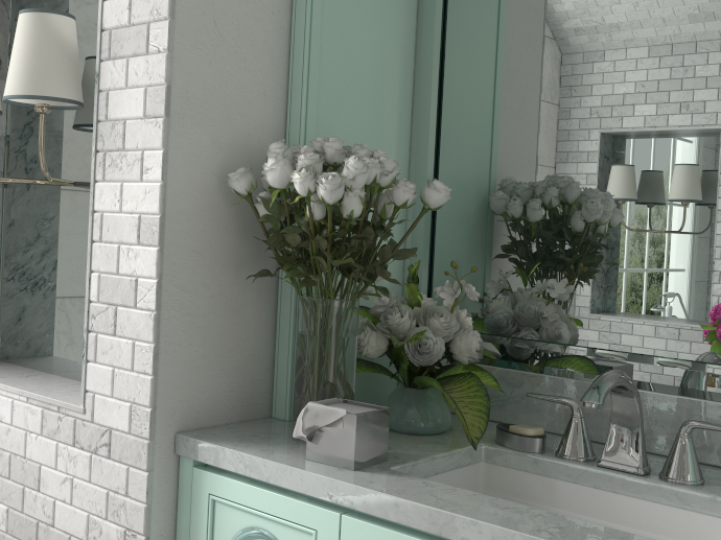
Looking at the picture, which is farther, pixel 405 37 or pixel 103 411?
pixel 405 37

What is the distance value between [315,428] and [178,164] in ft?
2.01

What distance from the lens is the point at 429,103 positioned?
2406 millimetres

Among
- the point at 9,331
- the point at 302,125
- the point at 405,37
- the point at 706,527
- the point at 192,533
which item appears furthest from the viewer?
the point at 9,331

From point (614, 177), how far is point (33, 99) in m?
1.36

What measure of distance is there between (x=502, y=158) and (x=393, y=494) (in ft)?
3.27

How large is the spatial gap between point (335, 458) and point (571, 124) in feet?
3.18

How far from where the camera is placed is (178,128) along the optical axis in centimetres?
190

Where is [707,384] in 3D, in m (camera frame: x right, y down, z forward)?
(0.72, 0.24, 1.98)

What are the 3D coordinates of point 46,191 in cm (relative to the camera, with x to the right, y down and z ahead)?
(-85, -21, 246)

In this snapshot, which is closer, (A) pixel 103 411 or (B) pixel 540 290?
(A) pixel 103 411

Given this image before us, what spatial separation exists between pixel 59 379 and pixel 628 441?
140 cm

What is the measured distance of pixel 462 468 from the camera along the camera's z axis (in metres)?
2.00

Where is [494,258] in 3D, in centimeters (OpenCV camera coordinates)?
(33, -3, 231)

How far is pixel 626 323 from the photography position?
6.90 ft

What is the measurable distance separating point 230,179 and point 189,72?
239 millimetres

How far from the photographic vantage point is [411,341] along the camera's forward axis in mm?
2022

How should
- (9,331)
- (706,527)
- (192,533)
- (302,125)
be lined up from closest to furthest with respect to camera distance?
(706,527) → (192,533) → (302,125) → (9,331)

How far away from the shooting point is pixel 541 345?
7.27 ft

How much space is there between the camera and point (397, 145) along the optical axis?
7.89ft

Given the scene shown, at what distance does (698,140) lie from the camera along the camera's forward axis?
2.00 metres

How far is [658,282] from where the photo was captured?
81.0 inches

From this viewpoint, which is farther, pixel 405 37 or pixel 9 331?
pixel 9 331
